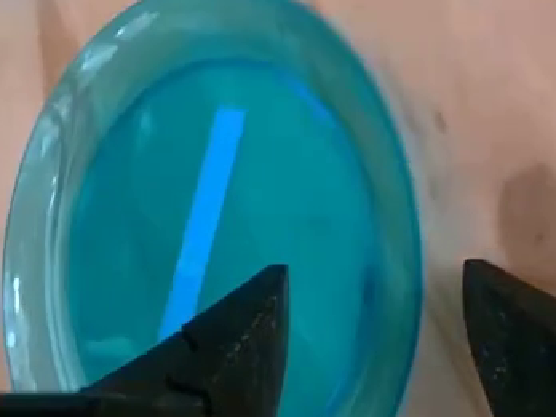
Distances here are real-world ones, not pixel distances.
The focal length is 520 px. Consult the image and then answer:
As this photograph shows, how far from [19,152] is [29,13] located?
5.7cm

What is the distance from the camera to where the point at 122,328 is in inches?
6.66

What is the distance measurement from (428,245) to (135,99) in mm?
110

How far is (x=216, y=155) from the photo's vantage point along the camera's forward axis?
0.149 meters

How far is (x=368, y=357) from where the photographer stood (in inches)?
4.55

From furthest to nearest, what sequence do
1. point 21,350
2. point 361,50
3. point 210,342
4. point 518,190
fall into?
point 21,350 > point 361,50 > point 518,190 > point 210,342

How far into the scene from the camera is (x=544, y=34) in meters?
0.096

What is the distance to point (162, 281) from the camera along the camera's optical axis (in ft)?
0.523

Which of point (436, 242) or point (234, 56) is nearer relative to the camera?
point (436, 242)

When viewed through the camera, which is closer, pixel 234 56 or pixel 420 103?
pixel 420 103

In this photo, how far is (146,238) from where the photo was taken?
0.165 m

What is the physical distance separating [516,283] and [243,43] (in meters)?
0.096

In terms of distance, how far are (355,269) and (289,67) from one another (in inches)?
2.14

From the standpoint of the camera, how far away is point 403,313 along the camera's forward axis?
11.0 centimetres

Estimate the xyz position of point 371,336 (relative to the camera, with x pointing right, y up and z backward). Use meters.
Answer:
(0.021, -0.029, -0.115)

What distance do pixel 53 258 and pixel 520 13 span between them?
6.53 inches

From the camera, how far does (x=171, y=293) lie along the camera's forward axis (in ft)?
0.514

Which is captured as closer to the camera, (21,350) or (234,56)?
(234,56)

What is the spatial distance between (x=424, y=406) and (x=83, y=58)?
15.4 cm

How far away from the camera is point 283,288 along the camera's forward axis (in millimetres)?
95

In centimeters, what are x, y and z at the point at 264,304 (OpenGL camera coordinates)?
(-0.2, -1.5, -8.4)

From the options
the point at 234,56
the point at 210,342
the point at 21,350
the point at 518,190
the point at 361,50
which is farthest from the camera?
the point at 21,350

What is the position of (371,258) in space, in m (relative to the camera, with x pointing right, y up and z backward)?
(0.021, -0.011, -0.117)
